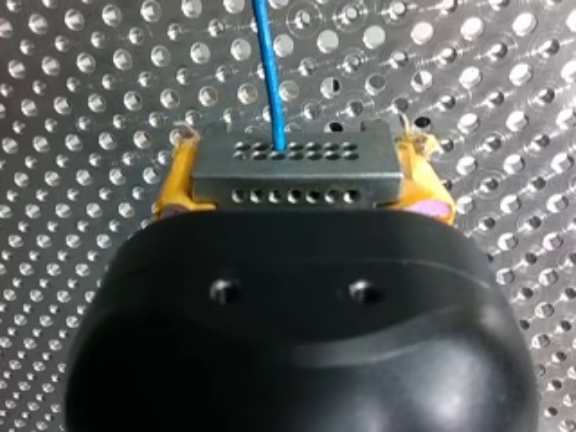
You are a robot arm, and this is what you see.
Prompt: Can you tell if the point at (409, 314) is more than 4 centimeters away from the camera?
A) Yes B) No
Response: A)

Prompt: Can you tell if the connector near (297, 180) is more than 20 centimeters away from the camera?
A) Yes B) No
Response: B)

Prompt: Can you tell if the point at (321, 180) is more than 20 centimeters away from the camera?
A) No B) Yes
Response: A)

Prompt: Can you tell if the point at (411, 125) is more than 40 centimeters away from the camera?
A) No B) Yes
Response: A)

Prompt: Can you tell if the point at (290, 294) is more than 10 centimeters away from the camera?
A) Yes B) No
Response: B)

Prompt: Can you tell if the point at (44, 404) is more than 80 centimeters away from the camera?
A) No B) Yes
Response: A)

